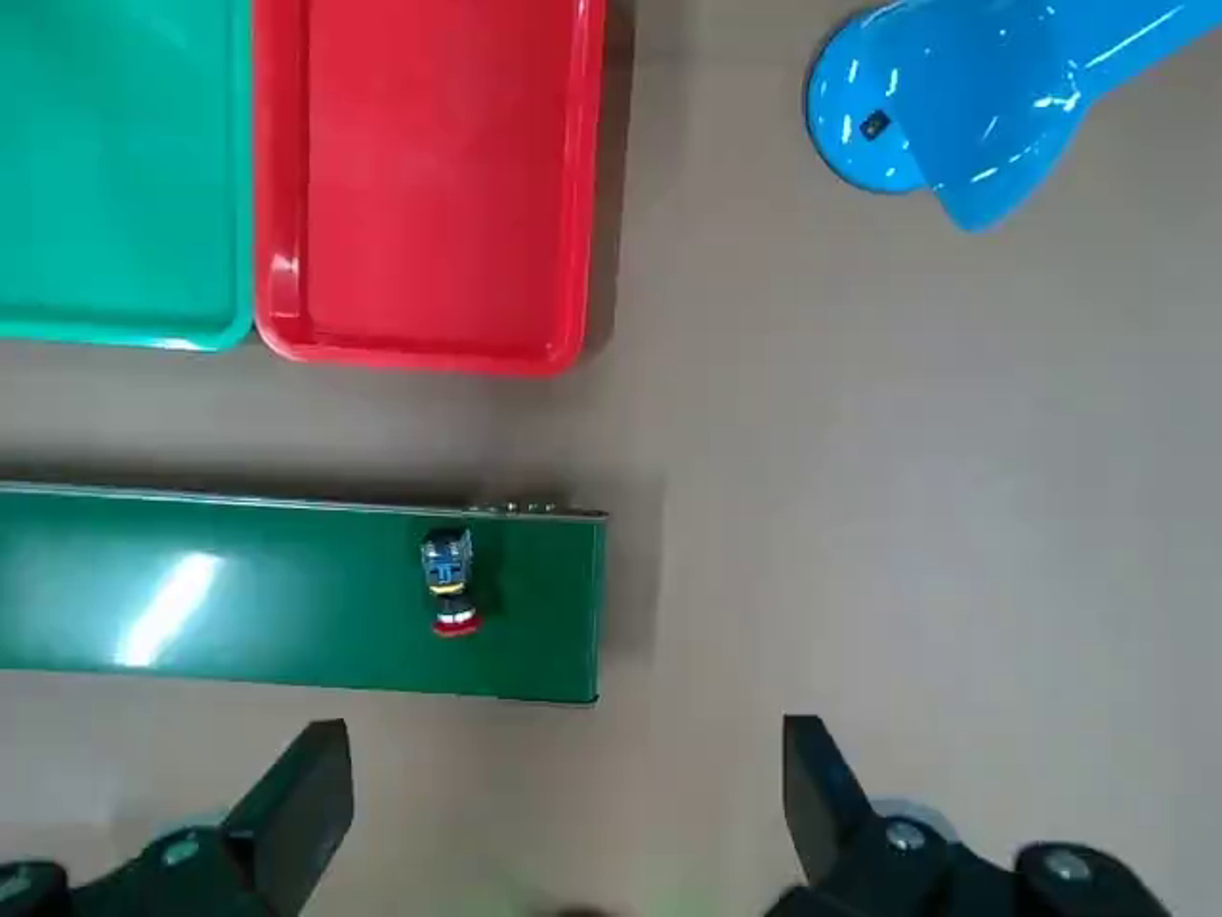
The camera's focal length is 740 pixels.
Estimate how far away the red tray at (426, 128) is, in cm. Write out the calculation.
True span ≈ 26.1 cm
Opposite edges: (256, 187), (592, 187)
Span in pixels = 592 - 256 = 336 px
Distance = focal length · true span / span in pixels = 740 · 26.1 / 336 = 57.5 cm
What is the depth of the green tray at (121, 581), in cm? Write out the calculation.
True span ≈ 15.1 cm
Opposite edges: (294, 682), (303, 501)
Span in pixels = √((303 - 294)² + (682 - 501)²) = 181 px
Distance = focal length · true span / span in pixels = 740 · 15.1 / 181 = 61.7 cm
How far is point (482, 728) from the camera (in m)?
0.681
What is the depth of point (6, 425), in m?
0.634
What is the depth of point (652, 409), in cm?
63.0
